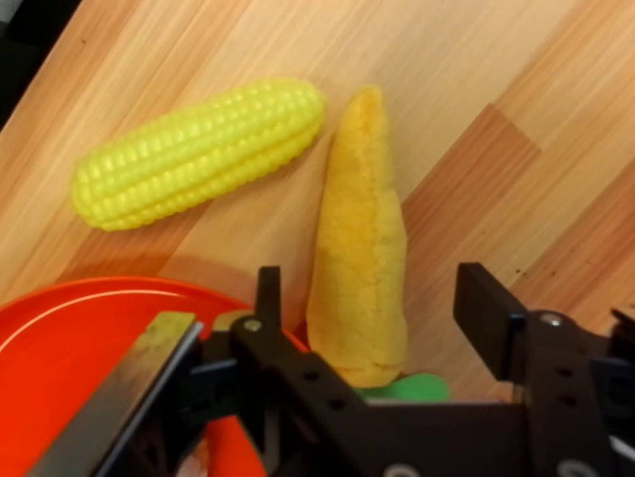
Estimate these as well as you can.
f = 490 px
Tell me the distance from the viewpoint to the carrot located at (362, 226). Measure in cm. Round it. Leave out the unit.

16

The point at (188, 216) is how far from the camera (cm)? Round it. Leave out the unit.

19

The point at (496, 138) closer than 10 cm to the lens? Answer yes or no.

no

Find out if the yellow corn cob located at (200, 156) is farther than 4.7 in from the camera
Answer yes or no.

yes

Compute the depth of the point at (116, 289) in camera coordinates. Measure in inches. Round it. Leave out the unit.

7

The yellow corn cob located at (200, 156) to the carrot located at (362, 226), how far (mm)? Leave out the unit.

57

